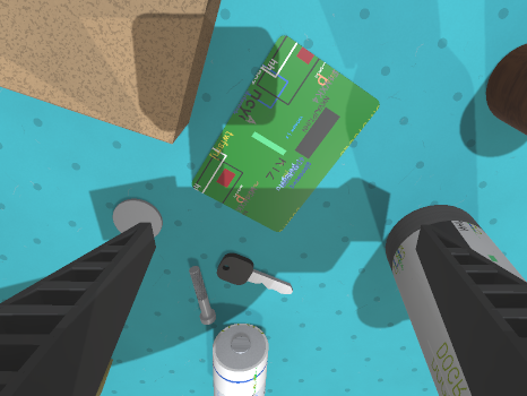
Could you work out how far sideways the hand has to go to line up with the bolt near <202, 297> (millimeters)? 49 mm left
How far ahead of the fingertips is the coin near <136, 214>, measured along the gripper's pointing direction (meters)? approximately 0.063 m
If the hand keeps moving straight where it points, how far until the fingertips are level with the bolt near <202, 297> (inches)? approximately 2.3 in
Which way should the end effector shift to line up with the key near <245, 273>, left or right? left
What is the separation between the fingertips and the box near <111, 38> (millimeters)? approximately 89 mm
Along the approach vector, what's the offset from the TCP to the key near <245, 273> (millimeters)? approximately 61 mm
